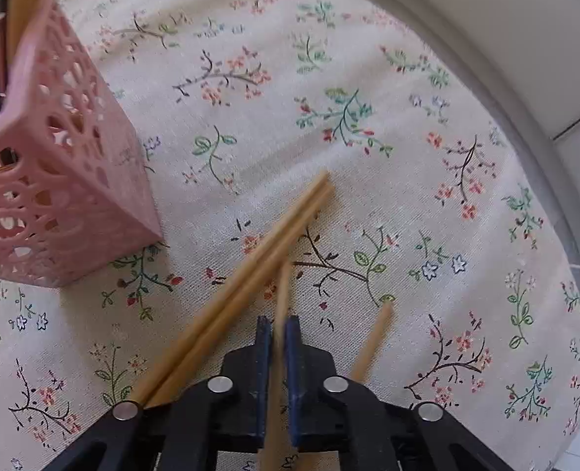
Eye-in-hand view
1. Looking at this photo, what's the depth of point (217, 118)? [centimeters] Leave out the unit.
14.9
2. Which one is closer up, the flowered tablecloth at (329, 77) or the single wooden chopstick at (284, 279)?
single wooden chopstick
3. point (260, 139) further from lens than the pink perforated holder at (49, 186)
yep
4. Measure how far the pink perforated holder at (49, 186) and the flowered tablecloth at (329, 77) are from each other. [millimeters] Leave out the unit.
156
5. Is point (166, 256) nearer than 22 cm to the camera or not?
yep
